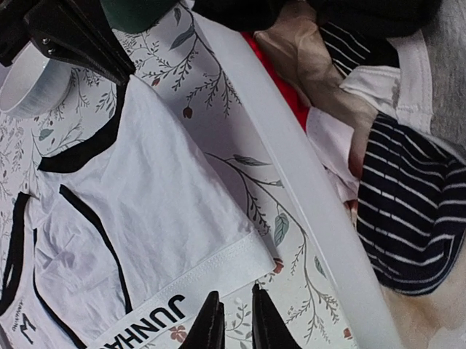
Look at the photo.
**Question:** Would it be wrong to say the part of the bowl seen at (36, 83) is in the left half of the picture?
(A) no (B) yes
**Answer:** A

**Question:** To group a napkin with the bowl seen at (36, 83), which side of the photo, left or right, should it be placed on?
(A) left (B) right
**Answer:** A

